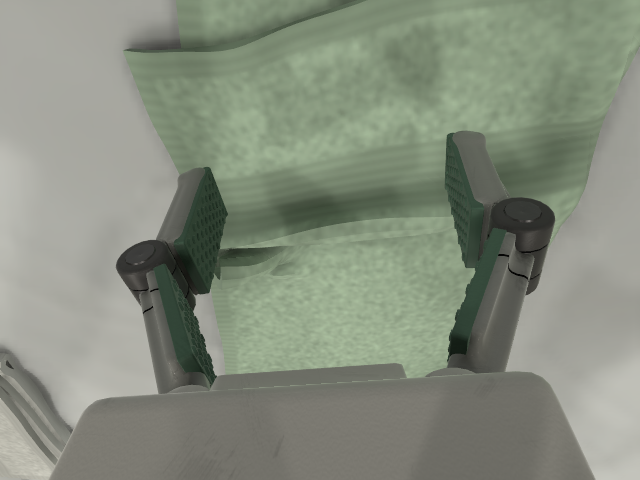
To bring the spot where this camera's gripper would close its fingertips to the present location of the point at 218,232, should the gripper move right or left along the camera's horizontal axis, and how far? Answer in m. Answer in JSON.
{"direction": "left", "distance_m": 0.044}

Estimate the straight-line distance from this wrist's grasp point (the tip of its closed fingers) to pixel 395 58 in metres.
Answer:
0.07

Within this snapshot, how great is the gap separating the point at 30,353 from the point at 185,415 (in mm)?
373

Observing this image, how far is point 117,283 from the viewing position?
284mm

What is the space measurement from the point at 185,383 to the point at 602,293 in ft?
0.97

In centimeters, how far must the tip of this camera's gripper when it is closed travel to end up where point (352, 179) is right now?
5.6

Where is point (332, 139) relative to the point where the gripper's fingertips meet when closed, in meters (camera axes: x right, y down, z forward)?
(0.003, -0.028, 0.039)

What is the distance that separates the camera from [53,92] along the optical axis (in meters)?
0.19

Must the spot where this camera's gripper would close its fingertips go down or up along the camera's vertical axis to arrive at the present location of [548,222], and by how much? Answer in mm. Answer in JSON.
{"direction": "down", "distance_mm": 17}

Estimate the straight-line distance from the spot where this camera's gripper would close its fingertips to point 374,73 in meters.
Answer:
0.06

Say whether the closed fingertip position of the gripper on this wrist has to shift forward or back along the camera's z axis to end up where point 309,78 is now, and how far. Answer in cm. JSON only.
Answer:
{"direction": "forward", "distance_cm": 2.0}

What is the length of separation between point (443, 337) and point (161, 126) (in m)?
0.24

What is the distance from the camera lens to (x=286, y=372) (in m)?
0.07

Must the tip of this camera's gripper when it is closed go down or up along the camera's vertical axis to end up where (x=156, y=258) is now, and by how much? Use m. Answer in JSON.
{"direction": "down", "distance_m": 0.027}

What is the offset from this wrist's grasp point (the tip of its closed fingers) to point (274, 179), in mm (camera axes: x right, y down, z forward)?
(-28, -11, 55)

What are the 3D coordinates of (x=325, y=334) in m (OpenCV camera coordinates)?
(0.004, 0.072, 0.299)

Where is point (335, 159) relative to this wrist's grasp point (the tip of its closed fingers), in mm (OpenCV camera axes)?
(5, -20, 46)

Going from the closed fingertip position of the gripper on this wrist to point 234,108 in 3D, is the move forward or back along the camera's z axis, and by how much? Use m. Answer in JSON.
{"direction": "forward", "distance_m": 0.031}

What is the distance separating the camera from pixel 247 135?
19.6cm

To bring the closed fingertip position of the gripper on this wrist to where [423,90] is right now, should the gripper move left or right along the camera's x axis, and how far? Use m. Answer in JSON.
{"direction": "right", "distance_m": 0.044}
